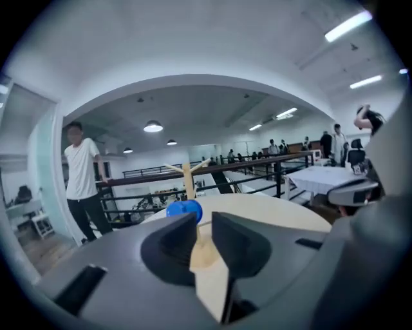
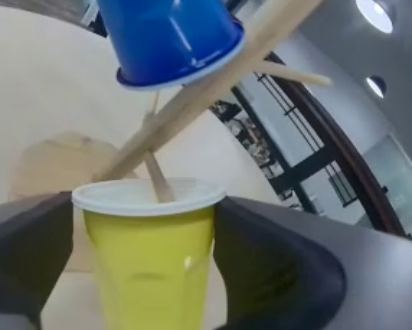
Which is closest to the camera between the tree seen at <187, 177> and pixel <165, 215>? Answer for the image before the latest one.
tree seen at <187, 177>
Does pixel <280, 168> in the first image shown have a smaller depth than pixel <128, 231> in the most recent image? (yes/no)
no
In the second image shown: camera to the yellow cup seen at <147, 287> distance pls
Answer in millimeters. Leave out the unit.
97
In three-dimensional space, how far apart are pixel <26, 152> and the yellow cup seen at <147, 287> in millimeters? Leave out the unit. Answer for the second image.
196
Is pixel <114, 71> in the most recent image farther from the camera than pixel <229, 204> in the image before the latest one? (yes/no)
no
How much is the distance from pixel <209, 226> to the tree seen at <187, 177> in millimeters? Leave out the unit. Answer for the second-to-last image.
319
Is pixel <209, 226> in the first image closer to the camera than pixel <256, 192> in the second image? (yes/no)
yes
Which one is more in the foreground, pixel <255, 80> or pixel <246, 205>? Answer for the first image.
pixel <246, 205>
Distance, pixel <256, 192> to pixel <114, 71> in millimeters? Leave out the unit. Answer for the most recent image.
435
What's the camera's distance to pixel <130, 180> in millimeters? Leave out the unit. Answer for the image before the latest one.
907
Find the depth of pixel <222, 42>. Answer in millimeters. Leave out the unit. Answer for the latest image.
88
